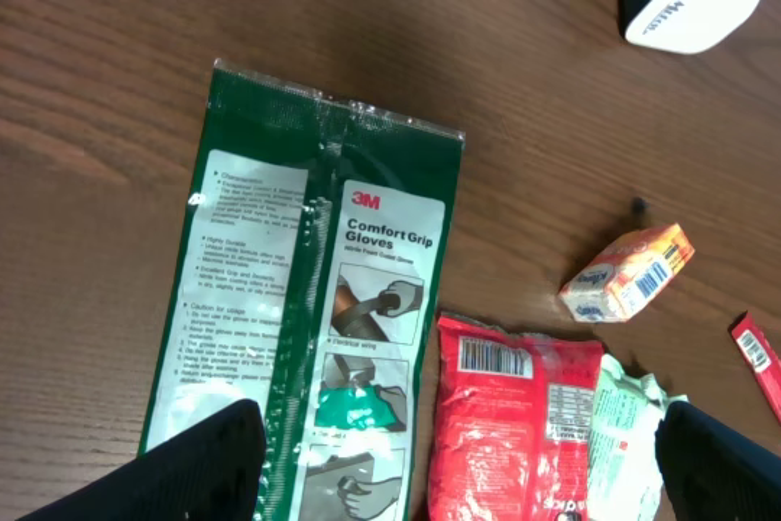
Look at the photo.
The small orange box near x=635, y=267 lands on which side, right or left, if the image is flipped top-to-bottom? Right.
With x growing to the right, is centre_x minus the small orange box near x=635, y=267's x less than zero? Yes.
